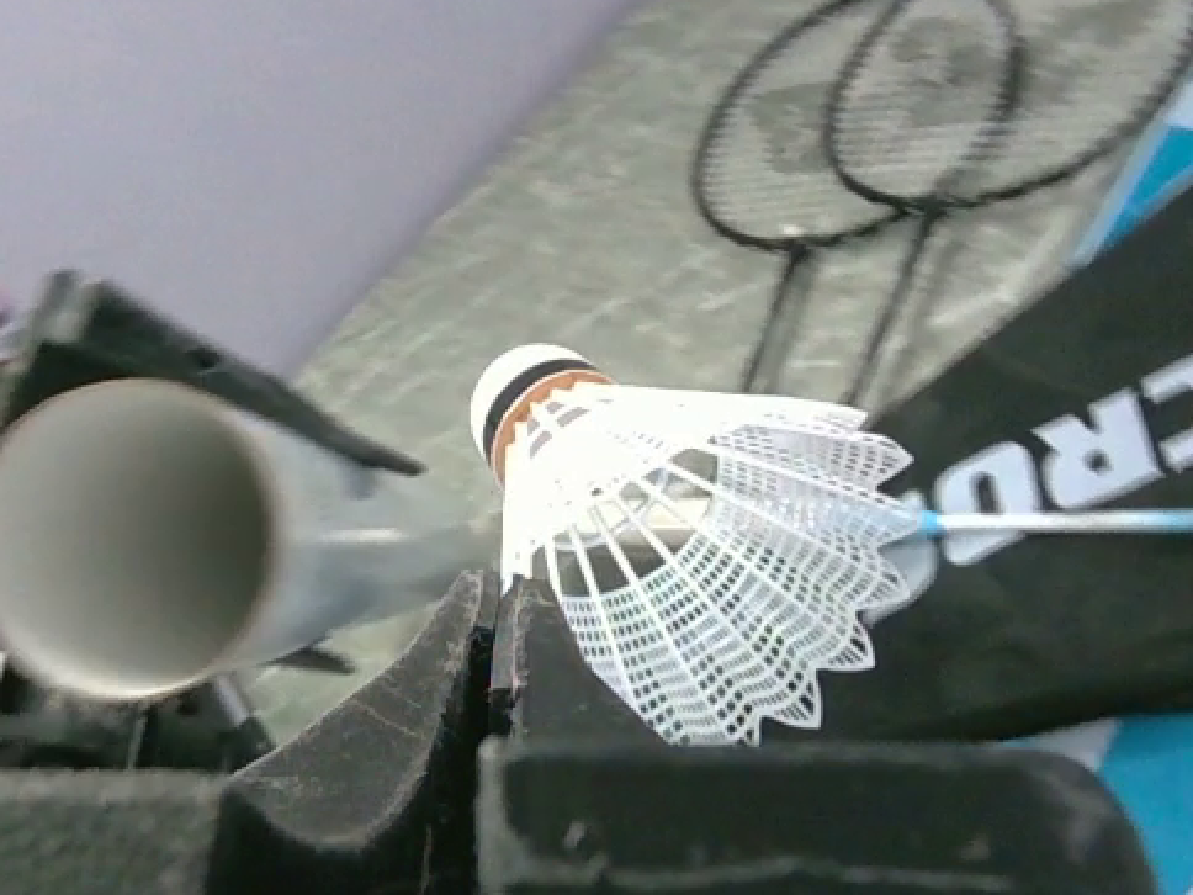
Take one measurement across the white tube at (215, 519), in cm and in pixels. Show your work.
Real span ≈ 6.1 cm
Edge pixels: (172, 383), (261, 662)
Span in pixels = √((261 - 172)² + (662 - 383)²) = 293 px
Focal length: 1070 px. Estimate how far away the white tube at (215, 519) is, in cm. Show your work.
Distance from the camera = focal length × real span / span in pixels = 1070 × 6.1 / 293 = 22.3 cm
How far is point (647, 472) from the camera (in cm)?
18.1
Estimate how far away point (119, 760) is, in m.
0.549
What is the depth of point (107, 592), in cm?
22.5
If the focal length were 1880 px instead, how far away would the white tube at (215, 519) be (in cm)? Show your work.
Distance from the camera = focal length × real span / span in pixels = 1880 × 6.1 / 293 = 39.1 cm
